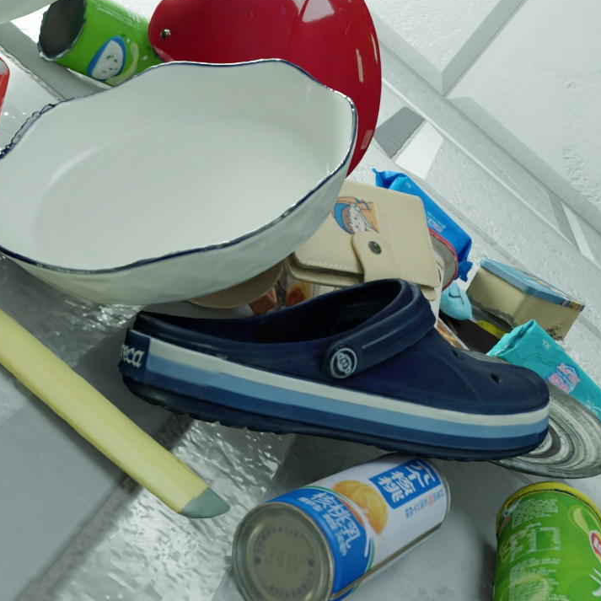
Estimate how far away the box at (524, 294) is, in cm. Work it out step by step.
Opposite edges: (469, 283), (569, 329)
Actual size ≈ 13.4 cm
Apparent size = sqrt((569 - 469)^2 + (329 - 283)^2) = 110 px
Focal length ≈ 770 px
Distance = focal length * actual size / apparent size = 770 * 13.4 / 110 = 93.8 cm
